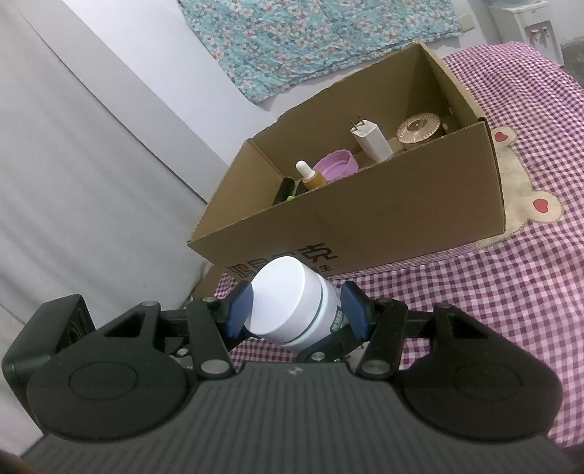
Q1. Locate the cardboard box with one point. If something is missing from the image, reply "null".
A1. (383, 219)

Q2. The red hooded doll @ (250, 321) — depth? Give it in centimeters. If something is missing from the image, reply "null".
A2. null

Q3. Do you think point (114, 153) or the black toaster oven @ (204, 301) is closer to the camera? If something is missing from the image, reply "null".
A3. null

